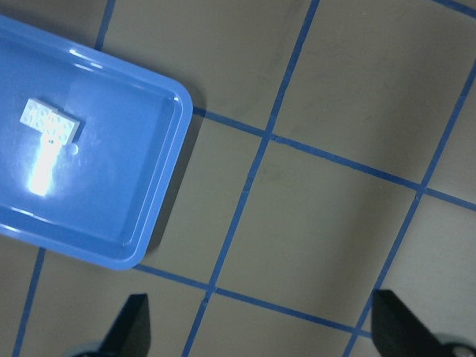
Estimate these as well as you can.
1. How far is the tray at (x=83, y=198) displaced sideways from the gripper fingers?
left 0.216 meters
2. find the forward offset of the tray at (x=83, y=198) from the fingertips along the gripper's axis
about 0.342 meters
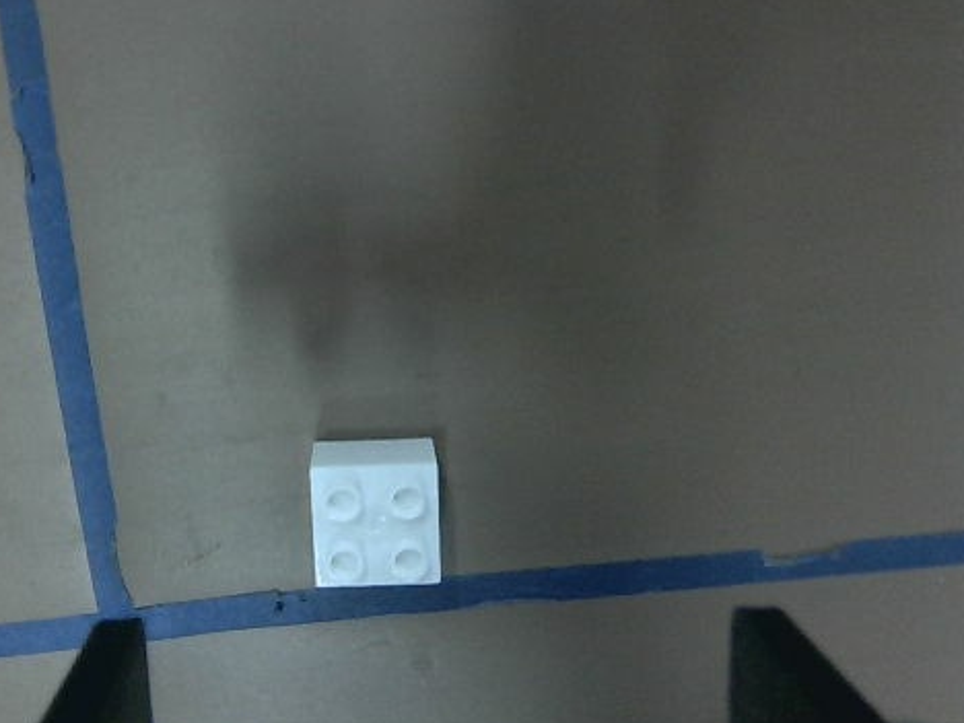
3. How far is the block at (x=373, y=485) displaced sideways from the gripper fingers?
left 0.009 meters
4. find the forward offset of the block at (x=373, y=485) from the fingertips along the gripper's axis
about 0.053 meters
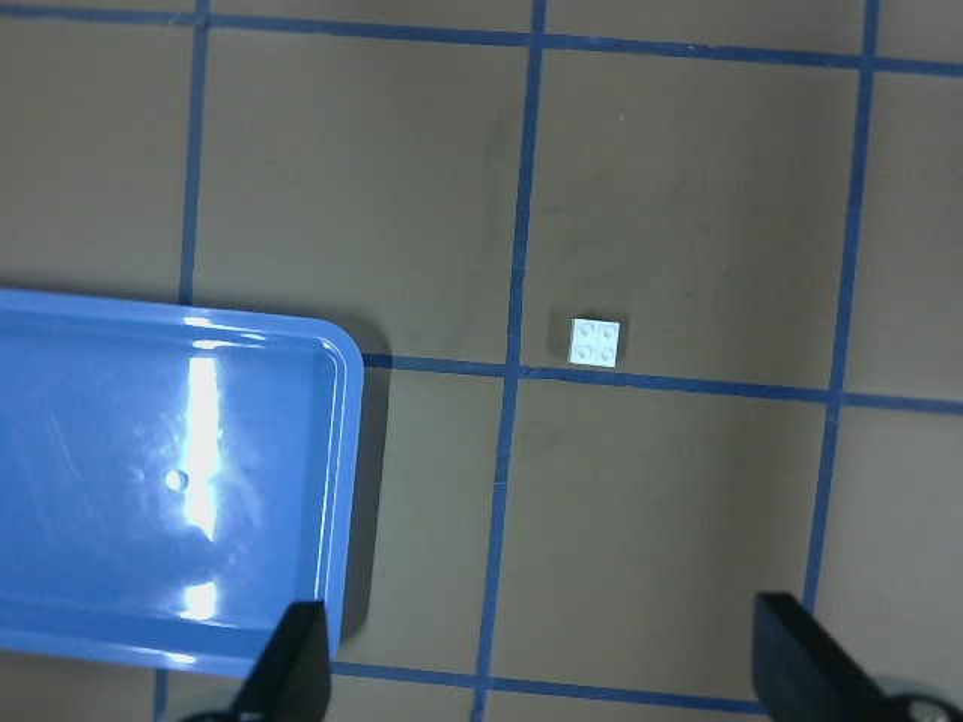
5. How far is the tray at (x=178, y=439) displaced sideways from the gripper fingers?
left 0.242 meters
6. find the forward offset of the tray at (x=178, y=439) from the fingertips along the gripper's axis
about 0.360 meters
